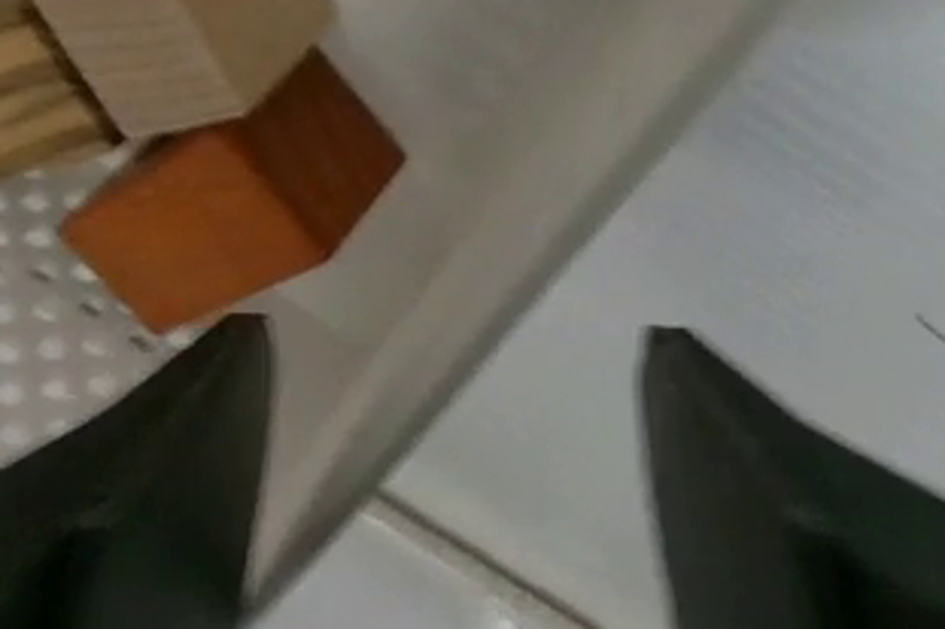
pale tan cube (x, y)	x=177, y=7
